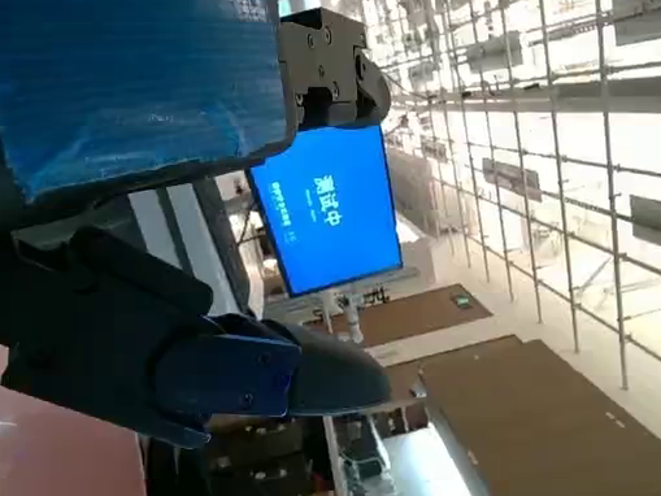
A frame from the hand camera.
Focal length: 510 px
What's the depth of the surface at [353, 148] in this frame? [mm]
1316 mm

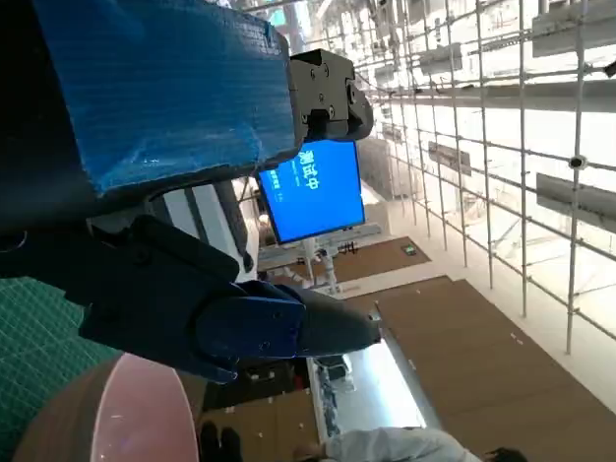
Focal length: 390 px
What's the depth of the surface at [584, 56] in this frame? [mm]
2377 mm

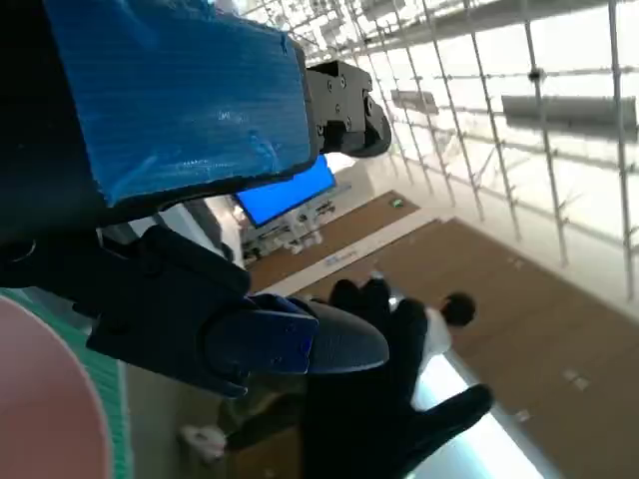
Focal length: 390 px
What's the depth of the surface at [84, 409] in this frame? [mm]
313 mm

